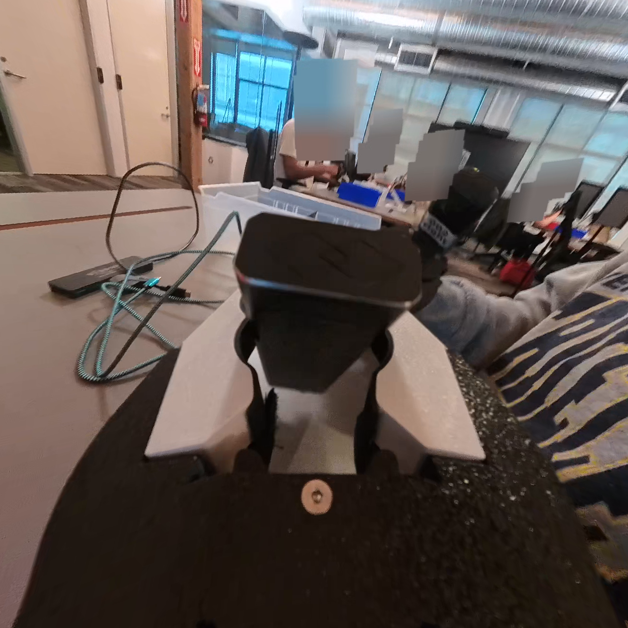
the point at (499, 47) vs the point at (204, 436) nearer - the point at (204, 436)
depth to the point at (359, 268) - 7cm
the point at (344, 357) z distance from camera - 11cm
